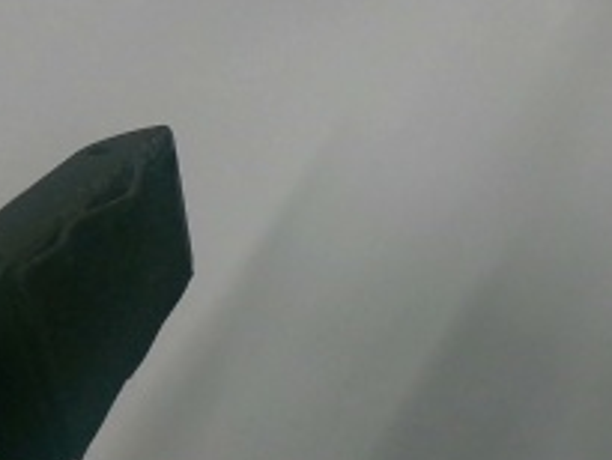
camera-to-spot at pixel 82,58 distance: 0.22 metres
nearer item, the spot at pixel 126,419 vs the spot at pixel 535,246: the spot at pixel 535,246
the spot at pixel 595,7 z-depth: 0.15 metres
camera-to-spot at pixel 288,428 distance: 0.14 metres
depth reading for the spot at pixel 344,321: 0.14 metres
